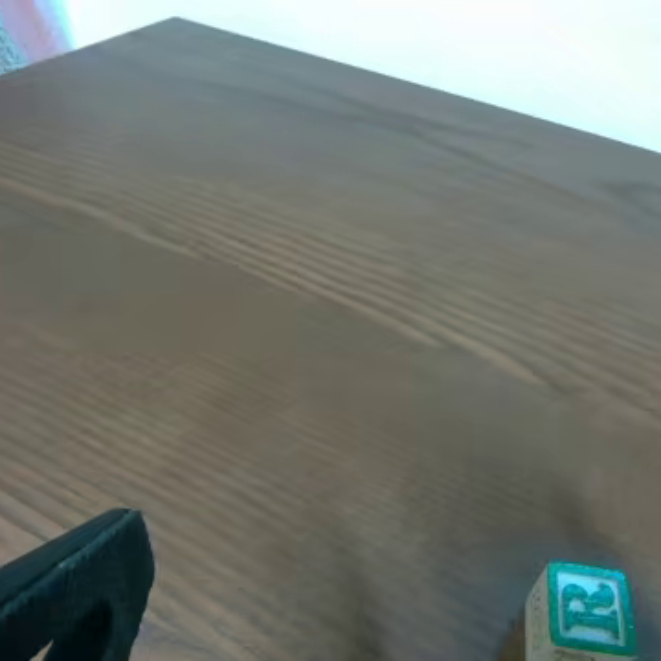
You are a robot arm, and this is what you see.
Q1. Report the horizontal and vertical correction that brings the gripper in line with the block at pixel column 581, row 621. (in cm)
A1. 5.5 cm right, then 10.4 cm down

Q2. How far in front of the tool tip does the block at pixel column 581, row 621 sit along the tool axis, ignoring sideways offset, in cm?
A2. Approx. 6.6 cm

